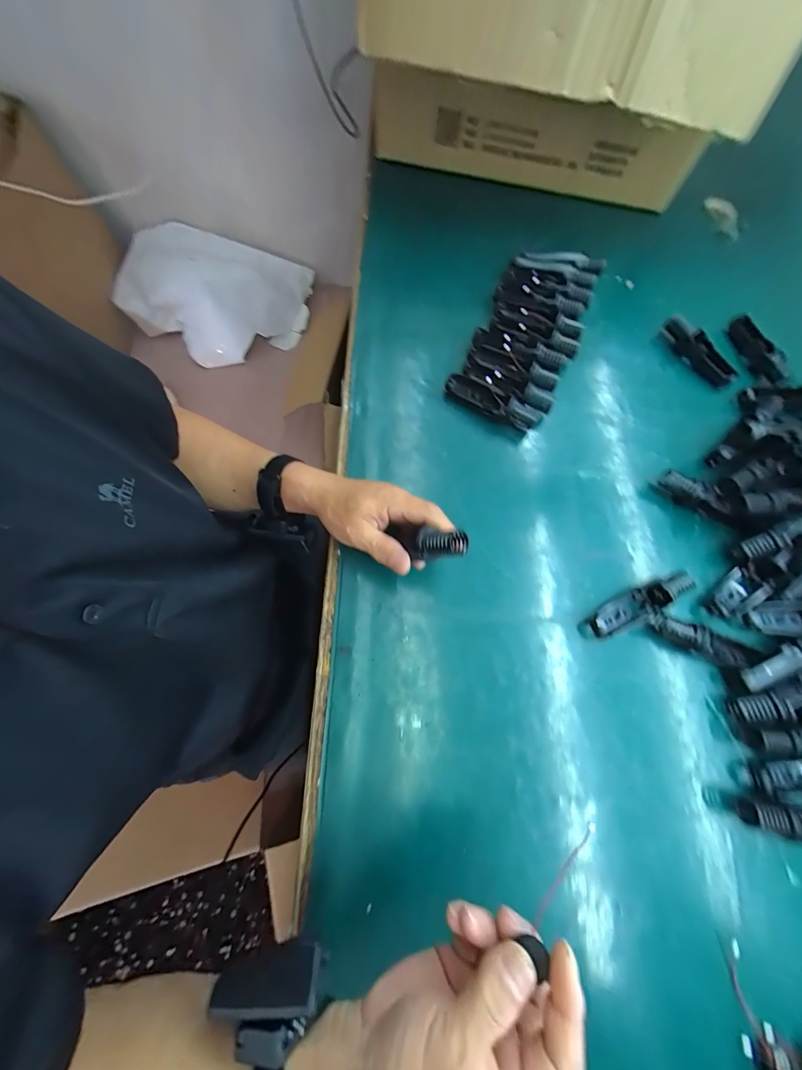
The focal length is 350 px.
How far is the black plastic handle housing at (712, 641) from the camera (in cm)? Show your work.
Edges: (650, 618), (754, 665)
Real span ≈ 11.8 cm
Span in the image = √((754 − 650)² + (665 − 618)²) = 114 px
Distance = focal length × real span / span in the image = 350 × 11.8 / 114 = 36.2 cm
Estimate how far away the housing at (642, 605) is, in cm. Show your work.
Edges: (580, 631), (691, 579)
Real span ≈ 13.2 cm
Span in the image = √((691 − 580)² + (631 − 579)²) = 123 px
Distance = focal length × real span / span in the image = 350 × 13.2 / 123 = 37.6 cm
